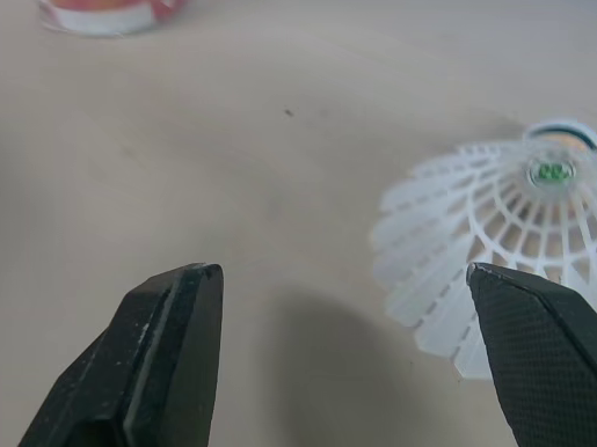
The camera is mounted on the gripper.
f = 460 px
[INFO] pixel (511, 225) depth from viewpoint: 13.5 centimeters
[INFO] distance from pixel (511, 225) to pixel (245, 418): 9.3 centimeters
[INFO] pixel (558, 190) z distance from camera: 13.8 centimeters
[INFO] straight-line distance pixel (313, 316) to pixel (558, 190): 8.5 centimeters
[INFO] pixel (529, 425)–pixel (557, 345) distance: 1.6 centimeters
